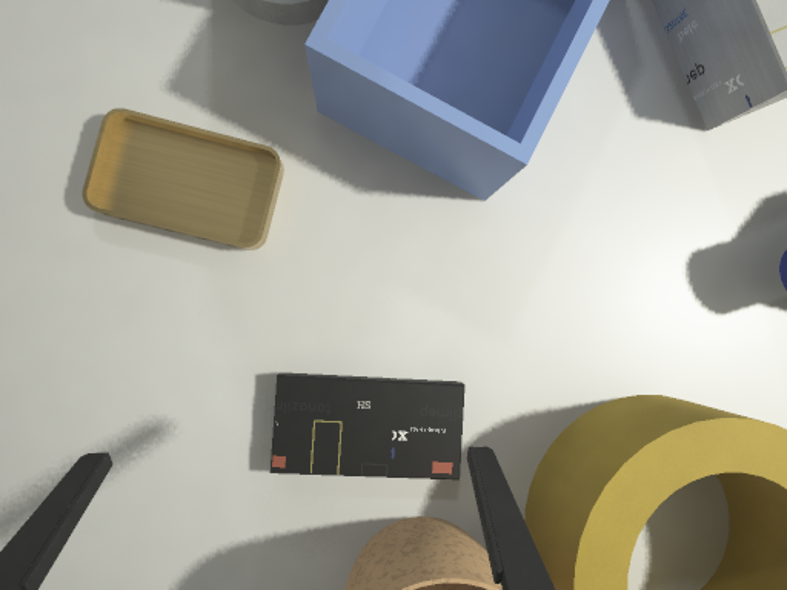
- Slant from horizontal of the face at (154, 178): 0 degrees
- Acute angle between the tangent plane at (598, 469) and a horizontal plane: 90 degrees
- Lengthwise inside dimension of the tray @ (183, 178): 0.07 m
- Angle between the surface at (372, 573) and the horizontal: 86 degrees
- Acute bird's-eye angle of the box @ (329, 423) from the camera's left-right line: 4 degrees
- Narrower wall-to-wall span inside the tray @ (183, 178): 0.04 m
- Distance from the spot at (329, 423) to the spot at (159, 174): 0.13 m
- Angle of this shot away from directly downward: 5 degrees
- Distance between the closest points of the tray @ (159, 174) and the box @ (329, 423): 0.05 m
